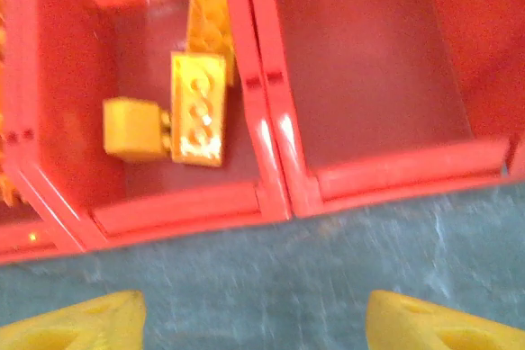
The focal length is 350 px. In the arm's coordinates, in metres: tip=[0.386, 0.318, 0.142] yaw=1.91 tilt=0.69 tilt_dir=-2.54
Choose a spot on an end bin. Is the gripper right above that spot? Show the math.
End bin: at (404, 174)
Where the gripper would land: (298, 275)
Error right in the picture ≈ 0.058 m
Error up in the picture ≈ 0.052 m
Picture right, in the arm's axes = (cos(yaw), sin(yaw)) = (cos(1.91), sin(1.91)) = (-0.333, 0.943)
Picture up, in the arm's axes = (-sin(yaw), cos(yaw)) = (-0.943, -0.333)
Move = error right × picture right + error up × picture up = 0.058 × (-0.333, 0.943) + 0.052 × (-0.943, -0.333) = (-0.068, 0.037) m
New position = tip + move = (0.386, 0.318) + (-0.068, 0.037) = (0.318, 0.355) m
Length of the move = √((-0.068)² + 0.037²) = 0.077 m
Lined up (within 0.02 m)? 0.077 ≥ 0.02, so no
